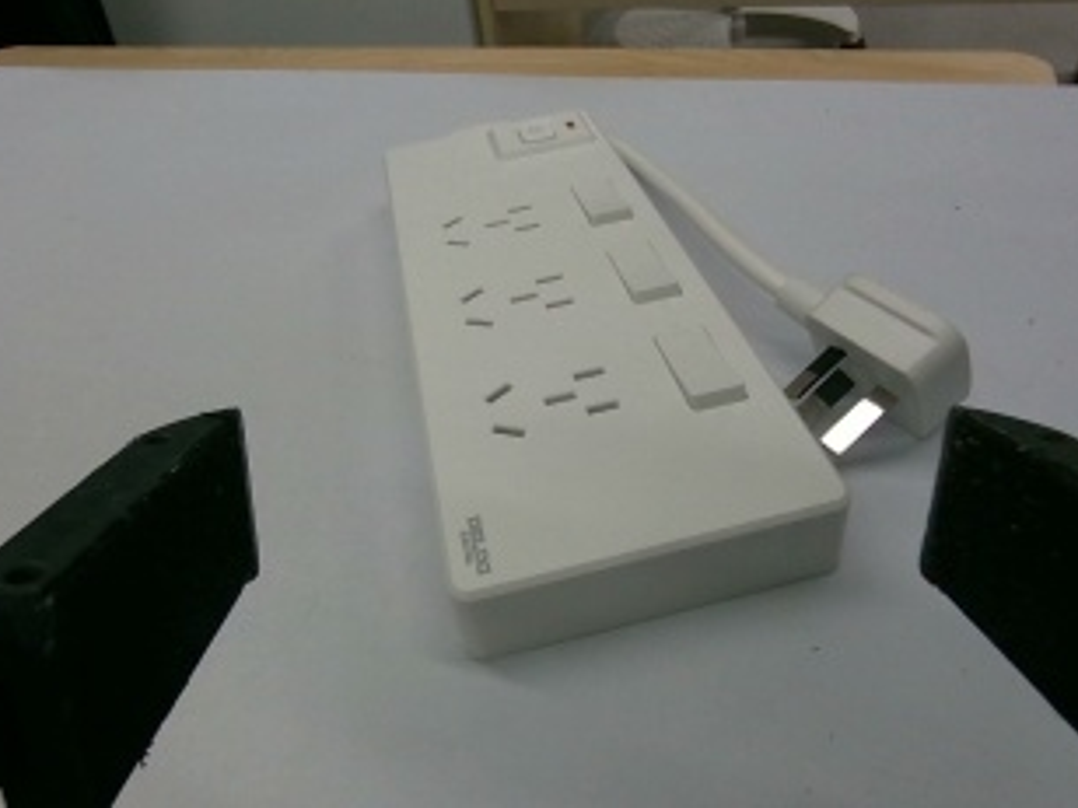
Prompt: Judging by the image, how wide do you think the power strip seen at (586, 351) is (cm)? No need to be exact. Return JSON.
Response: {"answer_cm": 8}

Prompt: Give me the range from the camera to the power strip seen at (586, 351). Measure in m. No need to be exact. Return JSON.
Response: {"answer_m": 0.20}

